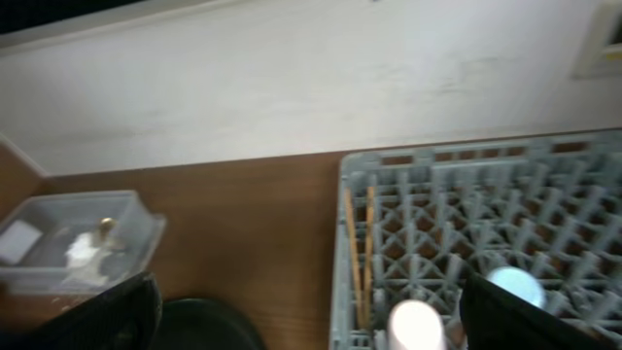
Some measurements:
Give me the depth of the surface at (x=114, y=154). 881 millimetres.
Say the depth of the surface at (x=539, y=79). 596 millimetres.
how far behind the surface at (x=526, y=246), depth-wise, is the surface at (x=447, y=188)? 110 millimetres.
